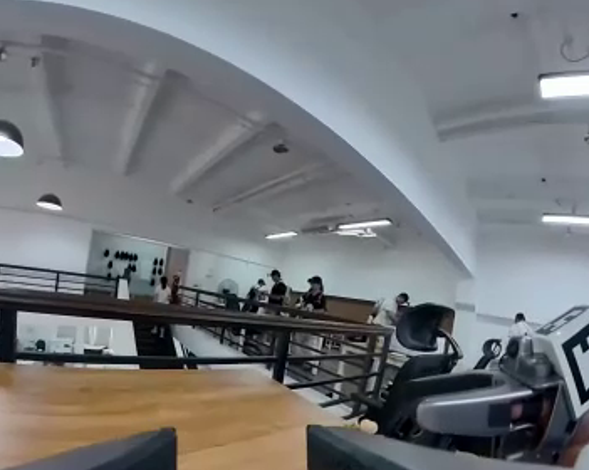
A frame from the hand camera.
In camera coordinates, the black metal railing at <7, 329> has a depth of 0.47 m.
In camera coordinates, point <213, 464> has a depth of 0.32 m.
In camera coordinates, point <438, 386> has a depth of 0.24 m.
